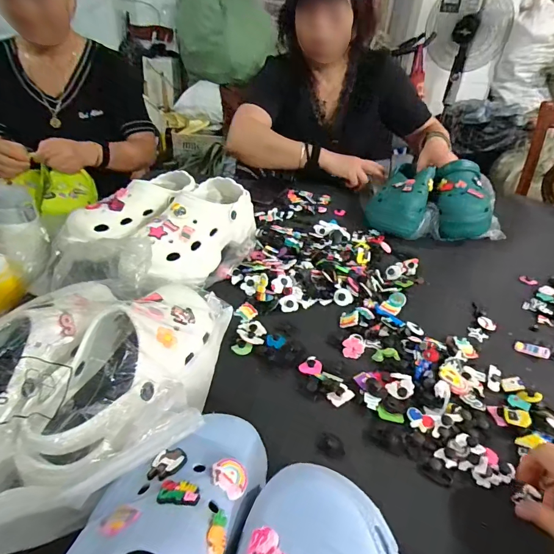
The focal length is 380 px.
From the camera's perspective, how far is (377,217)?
79.6cm

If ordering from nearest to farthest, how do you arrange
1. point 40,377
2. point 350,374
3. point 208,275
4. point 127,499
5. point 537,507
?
point 127,499 → point 40,377 → point 537,507 → point 350,374 → point 208,275

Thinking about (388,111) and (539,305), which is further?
(388,111)

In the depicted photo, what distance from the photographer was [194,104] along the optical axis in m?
2.472

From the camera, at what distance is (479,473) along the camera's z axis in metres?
0.369

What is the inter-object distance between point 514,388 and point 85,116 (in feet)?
3.713

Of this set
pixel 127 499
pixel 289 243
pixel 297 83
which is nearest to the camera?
pixel 127 499

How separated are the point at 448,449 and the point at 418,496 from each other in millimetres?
62

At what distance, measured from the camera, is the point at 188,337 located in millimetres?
403

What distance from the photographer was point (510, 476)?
1.222 feet

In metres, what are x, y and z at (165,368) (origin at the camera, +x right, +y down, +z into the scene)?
(-0.106, 0.087, 0.358)

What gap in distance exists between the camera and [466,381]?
1.535 ft

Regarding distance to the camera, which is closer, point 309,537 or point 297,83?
point 309,537

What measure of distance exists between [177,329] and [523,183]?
1550mm

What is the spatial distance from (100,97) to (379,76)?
0.768 meters

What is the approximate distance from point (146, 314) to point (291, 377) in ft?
0.602

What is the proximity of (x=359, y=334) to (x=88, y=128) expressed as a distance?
37.70 inches

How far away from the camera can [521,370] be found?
49.8 centimetres

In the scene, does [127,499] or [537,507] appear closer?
[127,499]

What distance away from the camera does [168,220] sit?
1.888 feet

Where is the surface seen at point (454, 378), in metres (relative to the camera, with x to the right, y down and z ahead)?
(0.217, 0.124, 0.462)

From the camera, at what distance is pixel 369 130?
109.2 centimetres

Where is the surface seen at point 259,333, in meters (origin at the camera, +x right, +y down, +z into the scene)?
(-0.024, 0.077, 0.512)
